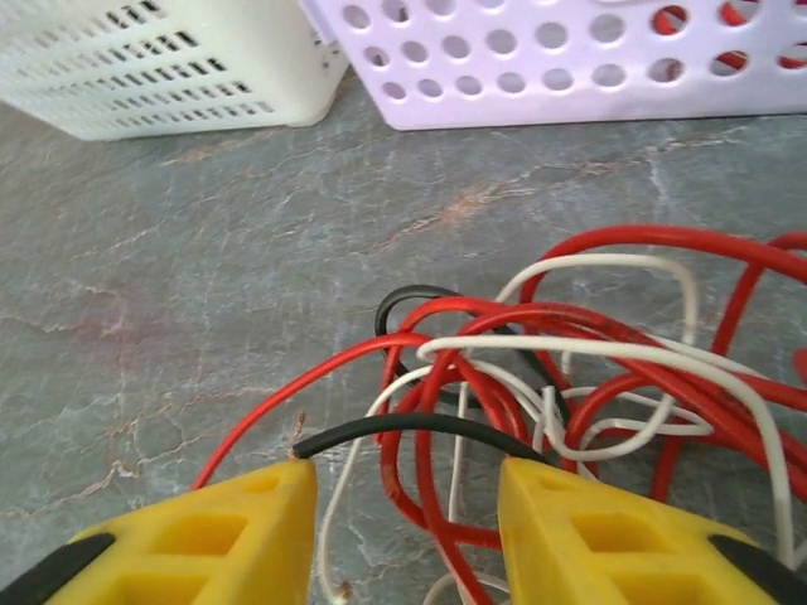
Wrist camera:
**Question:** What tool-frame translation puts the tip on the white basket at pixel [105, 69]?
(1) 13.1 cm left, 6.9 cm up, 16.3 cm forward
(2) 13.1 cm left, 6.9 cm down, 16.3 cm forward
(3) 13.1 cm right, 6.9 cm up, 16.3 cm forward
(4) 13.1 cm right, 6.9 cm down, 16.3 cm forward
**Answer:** (1)

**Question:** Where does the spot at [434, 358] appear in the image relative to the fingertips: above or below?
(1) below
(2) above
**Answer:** (2)

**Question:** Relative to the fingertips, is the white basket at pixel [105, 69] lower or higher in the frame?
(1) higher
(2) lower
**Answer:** (1)

